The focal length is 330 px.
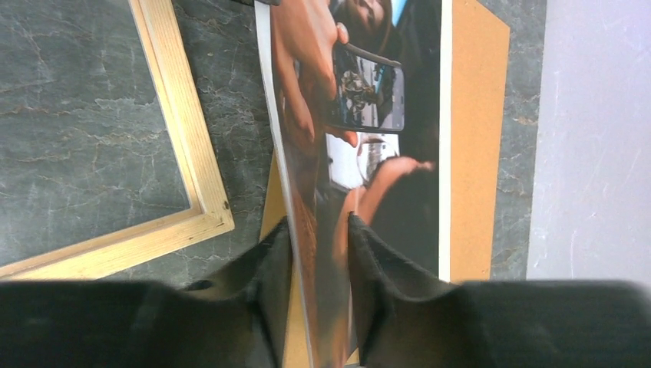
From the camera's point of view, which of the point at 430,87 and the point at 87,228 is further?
the point at 430,87

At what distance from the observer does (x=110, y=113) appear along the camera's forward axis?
0.640 feet

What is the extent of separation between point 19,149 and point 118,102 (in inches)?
2.13

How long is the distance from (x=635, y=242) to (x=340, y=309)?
390 millimetres

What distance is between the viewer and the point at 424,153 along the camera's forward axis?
34.3cm

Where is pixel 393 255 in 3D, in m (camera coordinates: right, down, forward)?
(0.020, 0.020, 0.096)

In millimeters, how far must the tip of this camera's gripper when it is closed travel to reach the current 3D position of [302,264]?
120

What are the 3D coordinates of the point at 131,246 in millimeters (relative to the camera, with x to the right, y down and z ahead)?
(-107, 34, 184)

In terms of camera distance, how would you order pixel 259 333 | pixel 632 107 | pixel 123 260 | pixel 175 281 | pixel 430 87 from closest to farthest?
pixel 259 333, pixel 123 260, pixel 175 281, pixel 430 87, pixel 632 107

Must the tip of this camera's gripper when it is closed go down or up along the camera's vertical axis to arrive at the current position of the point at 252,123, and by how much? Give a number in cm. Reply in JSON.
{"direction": "up", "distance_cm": 6.2}

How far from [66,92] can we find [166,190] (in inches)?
2.97

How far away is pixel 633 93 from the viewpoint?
433 mm

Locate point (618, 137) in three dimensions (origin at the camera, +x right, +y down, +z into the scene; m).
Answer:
(0.391, -0.063, 0.437)

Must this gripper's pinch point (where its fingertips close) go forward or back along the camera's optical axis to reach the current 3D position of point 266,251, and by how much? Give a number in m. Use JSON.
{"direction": "back", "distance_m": 0.051}

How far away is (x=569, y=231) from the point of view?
1.514ft

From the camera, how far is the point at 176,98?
0.20 meters

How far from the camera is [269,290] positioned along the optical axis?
76 mm

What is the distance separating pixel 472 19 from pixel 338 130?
0.824 ft

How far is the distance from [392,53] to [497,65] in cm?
18.8

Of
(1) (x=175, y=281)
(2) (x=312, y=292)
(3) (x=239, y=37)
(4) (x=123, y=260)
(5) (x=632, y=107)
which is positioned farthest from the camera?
(5) (x=632, y=107)

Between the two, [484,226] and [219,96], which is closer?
[219,96]

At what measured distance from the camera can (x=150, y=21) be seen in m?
0.19

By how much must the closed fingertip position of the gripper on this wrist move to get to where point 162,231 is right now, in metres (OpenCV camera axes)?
(-0.092, 0.010, 0.043)

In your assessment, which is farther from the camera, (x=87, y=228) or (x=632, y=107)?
(x=632, y=107)

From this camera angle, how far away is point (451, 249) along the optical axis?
1.202 ft

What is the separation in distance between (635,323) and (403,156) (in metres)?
0.30

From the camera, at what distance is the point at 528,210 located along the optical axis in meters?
0.47
